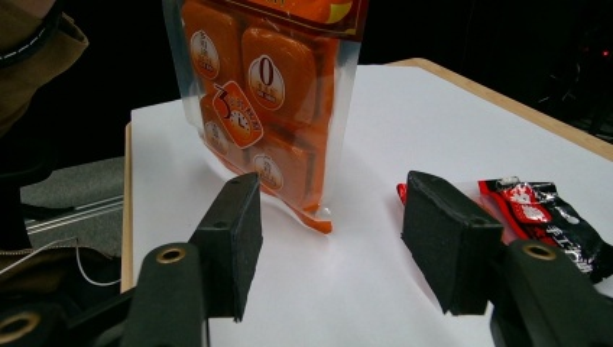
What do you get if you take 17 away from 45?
28
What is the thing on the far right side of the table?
A red and black packet
Estimate how far the bag at [268, 93] lies from the surface at [91, 269] in the physical scene.
roughly 0.309 m
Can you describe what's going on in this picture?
A black two-fingered gripper is reaching over a white table with a wood-coloured edge. A clear package with orange contents is on the table, along with something in red and black wrapping on the right. The background is mostly dark, with some grey floor visible on the left.
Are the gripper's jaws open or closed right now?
The gripper's jaws are open, with a wide gap between them.
